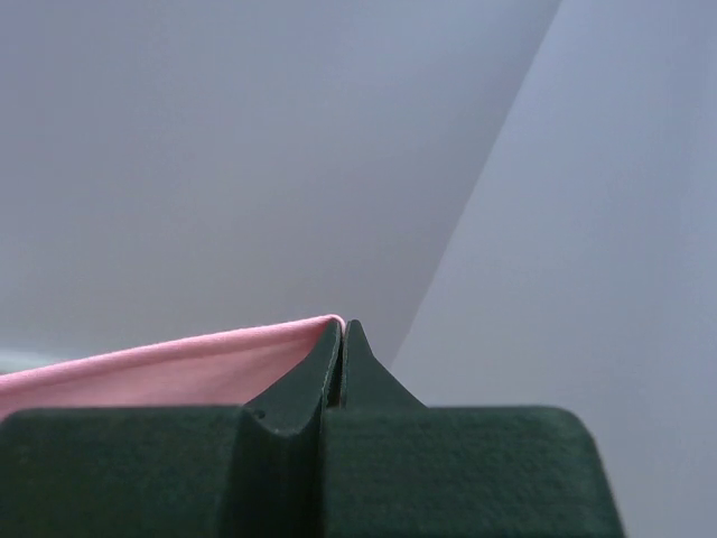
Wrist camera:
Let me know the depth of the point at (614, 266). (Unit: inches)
17.2 inches
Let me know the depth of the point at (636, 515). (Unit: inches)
14.3 inches
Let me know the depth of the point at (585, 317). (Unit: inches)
18.1 inches
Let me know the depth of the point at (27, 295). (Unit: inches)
28.9 inches
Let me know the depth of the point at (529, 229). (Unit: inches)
22.5 inches
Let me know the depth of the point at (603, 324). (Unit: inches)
17.2 inches
